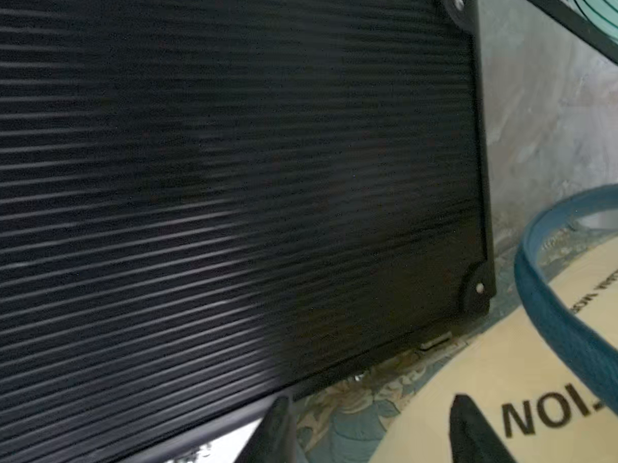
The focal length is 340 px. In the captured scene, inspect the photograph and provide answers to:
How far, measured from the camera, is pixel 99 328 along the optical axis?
14.4cm

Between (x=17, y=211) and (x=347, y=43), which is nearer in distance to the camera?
(x=17, y=211)

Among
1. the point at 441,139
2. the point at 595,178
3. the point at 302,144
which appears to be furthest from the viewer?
the point at 595,178

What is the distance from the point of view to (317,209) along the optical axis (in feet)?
0.546

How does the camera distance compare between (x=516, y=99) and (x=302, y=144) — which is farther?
(x=516, y=99)

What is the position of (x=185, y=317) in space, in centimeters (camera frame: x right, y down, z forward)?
(-4.8, 3.3, 15.4)

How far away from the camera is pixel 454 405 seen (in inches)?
3.41

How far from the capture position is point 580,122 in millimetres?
313

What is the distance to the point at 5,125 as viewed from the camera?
0.425ft

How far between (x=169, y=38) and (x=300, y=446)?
0.193 metres

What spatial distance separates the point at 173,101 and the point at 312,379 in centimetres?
13.2

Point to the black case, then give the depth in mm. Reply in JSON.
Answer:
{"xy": [154, 167], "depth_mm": 144}

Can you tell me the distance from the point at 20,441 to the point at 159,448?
0.044 meters

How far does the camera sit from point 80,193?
0.452 feet

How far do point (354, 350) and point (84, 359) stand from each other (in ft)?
0.366

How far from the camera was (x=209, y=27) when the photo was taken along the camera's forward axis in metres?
0.143

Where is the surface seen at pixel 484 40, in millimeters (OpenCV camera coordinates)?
(150, -153, 263)

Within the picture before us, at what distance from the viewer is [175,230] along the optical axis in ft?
0.488
